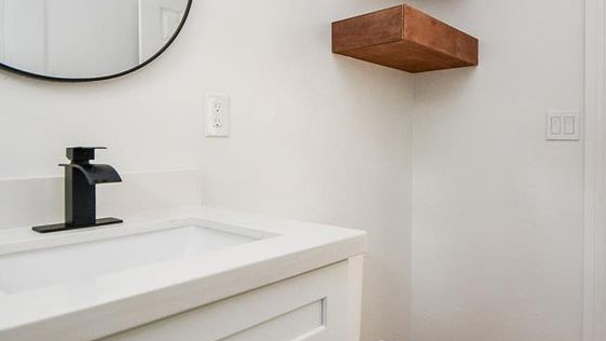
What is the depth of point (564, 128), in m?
1.723
